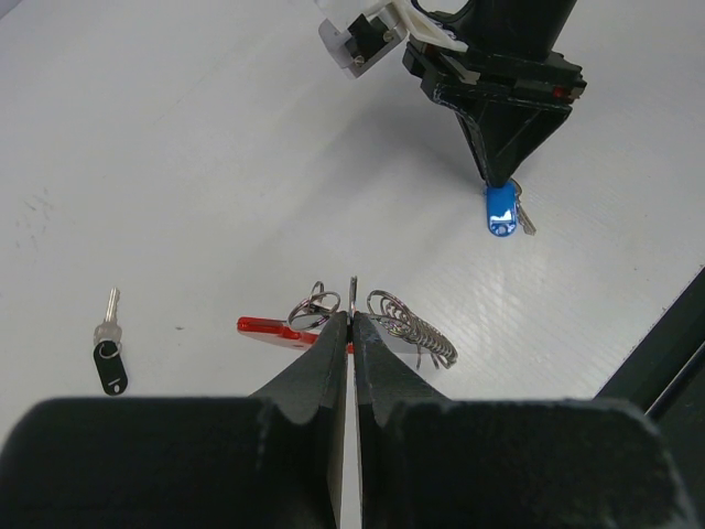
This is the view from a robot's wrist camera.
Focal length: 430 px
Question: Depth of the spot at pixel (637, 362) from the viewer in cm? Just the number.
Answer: 30.9

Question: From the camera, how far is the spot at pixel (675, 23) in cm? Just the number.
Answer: 37.0

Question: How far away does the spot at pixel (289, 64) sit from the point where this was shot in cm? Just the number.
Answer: 41.4

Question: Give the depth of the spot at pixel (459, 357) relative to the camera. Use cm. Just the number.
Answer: 32.5

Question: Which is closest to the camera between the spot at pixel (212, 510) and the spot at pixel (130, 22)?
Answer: spot at pixel (212, 510)

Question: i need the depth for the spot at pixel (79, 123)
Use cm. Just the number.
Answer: 43.1

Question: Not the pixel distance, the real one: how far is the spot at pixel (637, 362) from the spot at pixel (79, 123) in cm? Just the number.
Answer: 54.0

